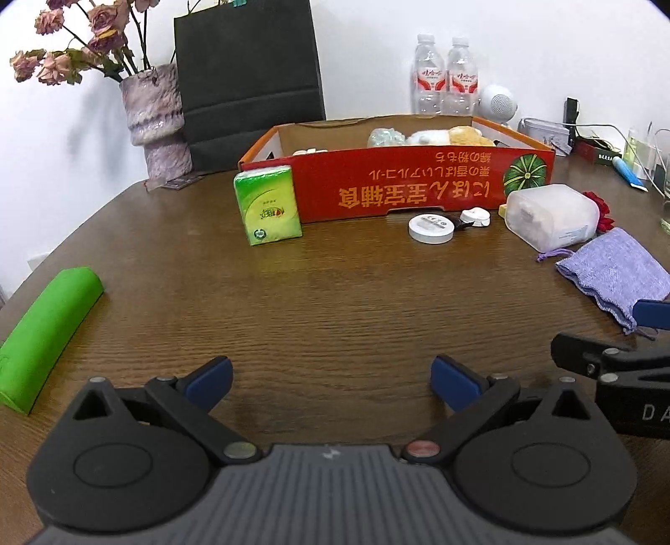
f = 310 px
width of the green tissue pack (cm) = 4.9
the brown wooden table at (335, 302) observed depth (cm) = 20.4
